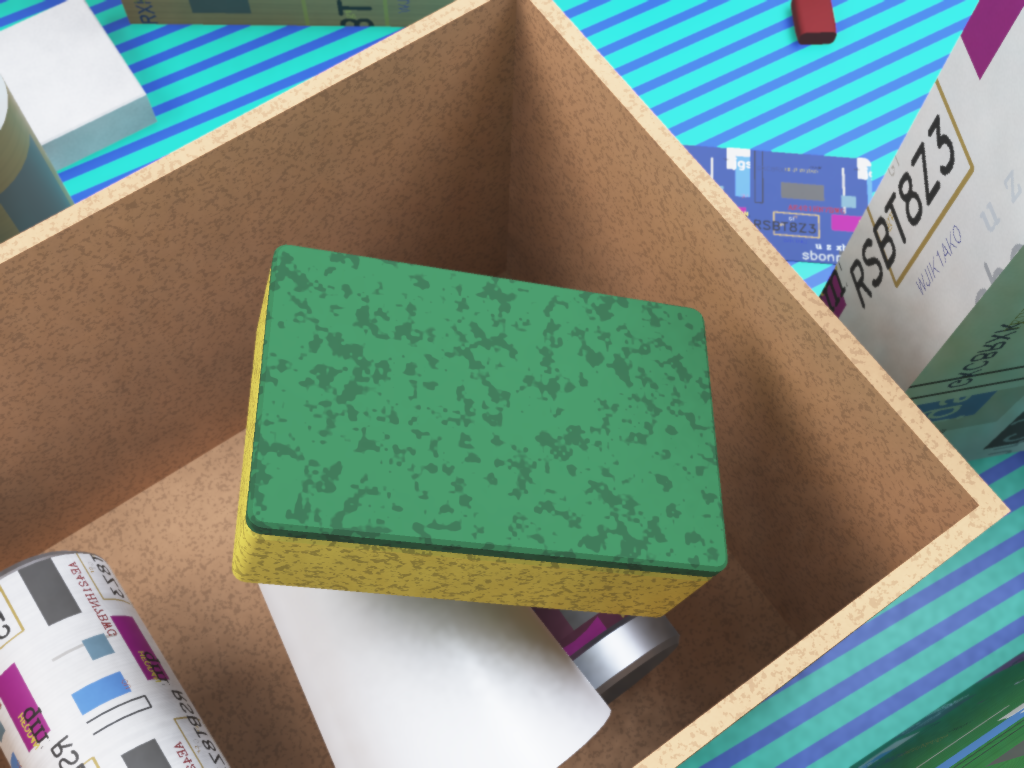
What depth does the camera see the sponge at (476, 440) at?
28.6 centimetres
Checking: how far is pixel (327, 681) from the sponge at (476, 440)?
8.9 centimetres
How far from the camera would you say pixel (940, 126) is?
33.1 centimetres
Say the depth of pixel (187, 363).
40.4 centimetres
